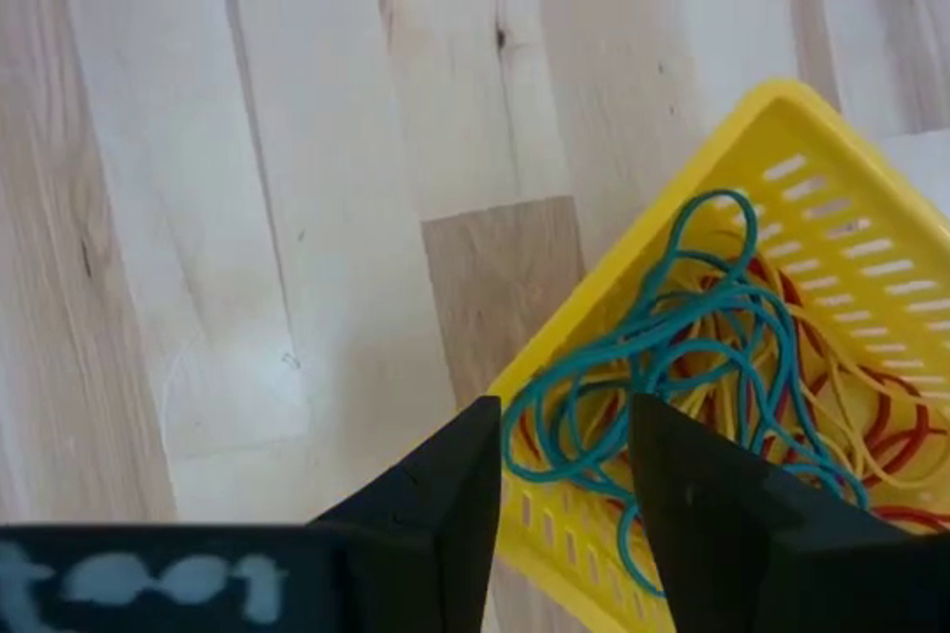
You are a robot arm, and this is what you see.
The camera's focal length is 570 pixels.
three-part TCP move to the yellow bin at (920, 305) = 88 millimetres to the right, 12 millimetres up and 35 millimetres forward
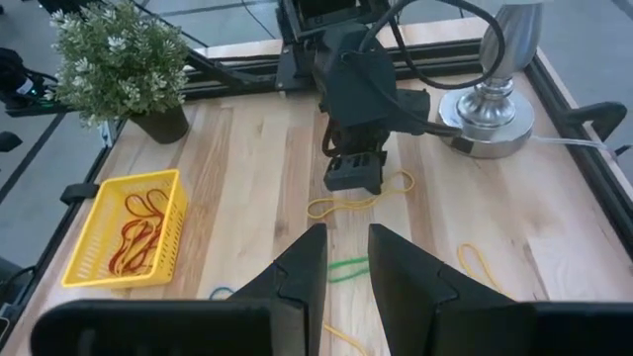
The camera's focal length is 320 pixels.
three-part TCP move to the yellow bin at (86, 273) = 291 millimetres to the left, 185 millimetres down and 224 millimetres forward
